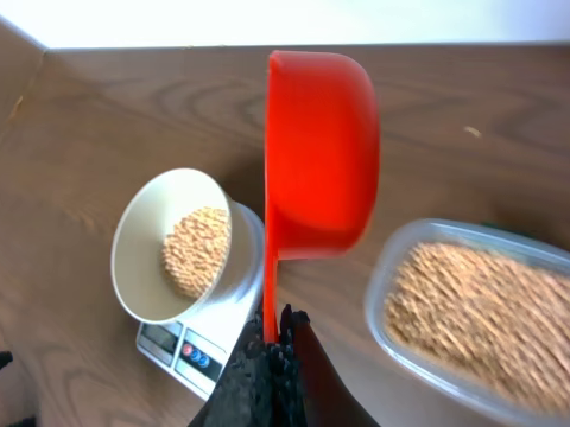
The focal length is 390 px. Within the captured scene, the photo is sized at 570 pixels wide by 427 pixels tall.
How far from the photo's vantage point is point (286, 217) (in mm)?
90

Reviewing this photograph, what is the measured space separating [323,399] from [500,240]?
276mm

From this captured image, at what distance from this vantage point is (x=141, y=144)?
2.089 ft

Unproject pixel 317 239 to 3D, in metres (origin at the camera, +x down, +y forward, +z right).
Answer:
(0.006, 0.093, 0.008)

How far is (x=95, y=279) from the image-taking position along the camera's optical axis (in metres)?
0.59

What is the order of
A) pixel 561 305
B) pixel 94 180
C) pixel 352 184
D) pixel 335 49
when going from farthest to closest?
pixel 94 180 → pixel 335 49 → pixel 561 305 → pixel 352 184

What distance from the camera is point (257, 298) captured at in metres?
0.43

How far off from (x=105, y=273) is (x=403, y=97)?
1.615ft

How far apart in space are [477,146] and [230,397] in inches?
15.35

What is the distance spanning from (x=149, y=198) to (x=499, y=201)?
36.7 cm

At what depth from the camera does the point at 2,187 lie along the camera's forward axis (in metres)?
0.83

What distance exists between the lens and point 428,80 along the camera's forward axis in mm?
427

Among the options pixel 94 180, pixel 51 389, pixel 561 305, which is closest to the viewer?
pixel 561 305

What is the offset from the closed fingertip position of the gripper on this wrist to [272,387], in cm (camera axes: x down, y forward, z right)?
(-0.5, -3.0, 0.3)

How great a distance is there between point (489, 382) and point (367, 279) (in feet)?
0.46

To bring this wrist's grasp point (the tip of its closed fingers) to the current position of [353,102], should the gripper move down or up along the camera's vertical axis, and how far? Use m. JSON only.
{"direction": "up", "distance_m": 0.062}

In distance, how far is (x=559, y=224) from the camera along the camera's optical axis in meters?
0.34

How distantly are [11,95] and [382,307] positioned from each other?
3.321 feet

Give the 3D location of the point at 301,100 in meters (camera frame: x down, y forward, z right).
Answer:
(-0.027, 0.093, 0.004)

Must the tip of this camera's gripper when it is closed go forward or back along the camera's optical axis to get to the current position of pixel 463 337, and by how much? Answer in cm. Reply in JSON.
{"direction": "forward", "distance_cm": 20.5}

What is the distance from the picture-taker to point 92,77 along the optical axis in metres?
0.78

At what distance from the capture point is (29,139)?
2.747ft

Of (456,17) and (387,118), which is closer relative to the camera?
(456,17)

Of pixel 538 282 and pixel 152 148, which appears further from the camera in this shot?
pixel 152 148

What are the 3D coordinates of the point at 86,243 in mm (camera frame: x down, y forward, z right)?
(51, 629, -334)

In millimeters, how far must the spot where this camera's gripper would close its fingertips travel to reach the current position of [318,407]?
39

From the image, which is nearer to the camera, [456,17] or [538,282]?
[538,282]
